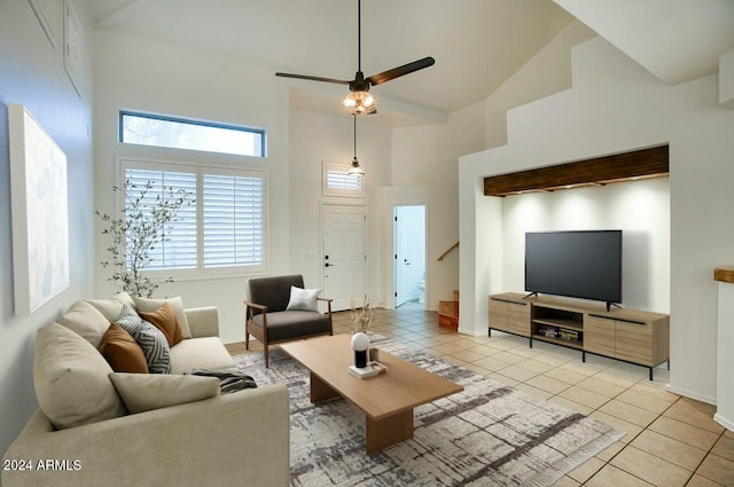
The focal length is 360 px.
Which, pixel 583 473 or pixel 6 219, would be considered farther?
pixel 583 473

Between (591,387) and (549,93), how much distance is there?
4.09 metres

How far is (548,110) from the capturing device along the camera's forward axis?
416cm

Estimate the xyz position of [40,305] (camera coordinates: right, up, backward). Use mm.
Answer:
(-1666, -316, -1853)

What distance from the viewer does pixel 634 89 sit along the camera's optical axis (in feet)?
11.3

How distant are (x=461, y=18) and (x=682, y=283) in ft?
13.0

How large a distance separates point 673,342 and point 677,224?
1048 millimetres

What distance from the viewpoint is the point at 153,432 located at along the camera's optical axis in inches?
56.6

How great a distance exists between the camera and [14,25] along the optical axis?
5.30ft

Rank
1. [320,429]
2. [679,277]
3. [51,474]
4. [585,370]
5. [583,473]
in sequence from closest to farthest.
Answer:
[51,474]
[583,473]
[320,429]
[679,277]
[585,370]

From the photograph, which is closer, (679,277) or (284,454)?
(284,454)

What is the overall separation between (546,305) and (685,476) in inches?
91.5

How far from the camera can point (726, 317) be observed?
2.71 m

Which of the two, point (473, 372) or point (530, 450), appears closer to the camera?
point (530, 450)

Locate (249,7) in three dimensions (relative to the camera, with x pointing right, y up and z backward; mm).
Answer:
(-1321, 2656, -4078)

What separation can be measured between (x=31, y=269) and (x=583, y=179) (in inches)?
182

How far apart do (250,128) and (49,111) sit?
117 inches

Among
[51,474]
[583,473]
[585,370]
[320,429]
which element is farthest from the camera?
[585,370]

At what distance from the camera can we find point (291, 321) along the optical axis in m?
3.98

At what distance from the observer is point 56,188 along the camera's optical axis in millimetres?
2258

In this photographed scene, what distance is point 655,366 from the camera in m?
3.47

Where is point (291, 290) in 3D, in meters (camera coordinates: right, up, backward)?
(-0.94, -0.59, -4.56)

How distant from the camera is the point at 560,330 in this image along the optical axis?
437cm
